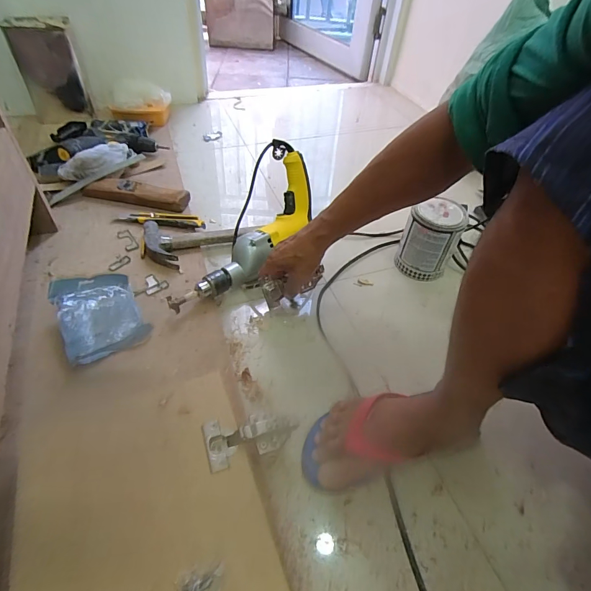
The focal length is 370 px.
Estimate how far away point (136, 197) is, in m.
0.825
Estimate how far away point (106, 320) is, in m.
0.572
